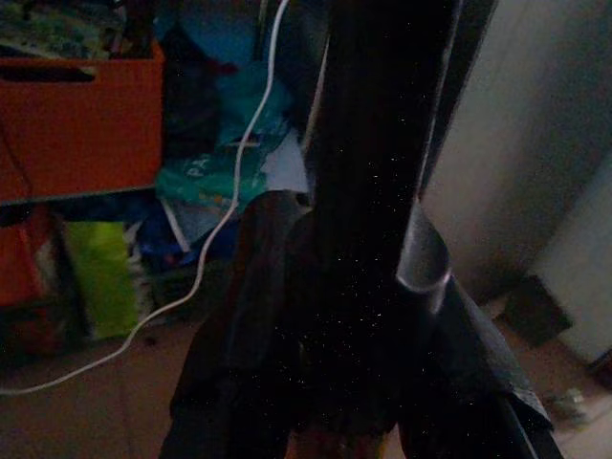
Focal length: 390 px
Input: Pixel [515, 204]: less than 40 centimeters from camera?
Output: No
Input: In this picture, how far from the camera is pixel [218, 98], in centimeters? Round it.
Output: Roughly 65 centimeters
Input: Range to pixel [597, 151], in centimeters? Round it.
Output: Roughly 86 centimeters
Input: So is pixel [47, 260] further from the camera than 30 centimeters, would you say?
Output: Yes
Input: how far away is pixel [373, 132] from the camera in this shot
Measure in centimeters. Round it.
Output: Roughly 5 centimeters
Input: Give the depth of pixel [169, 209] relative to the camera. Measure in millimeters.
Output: Roughly 724 millimeters
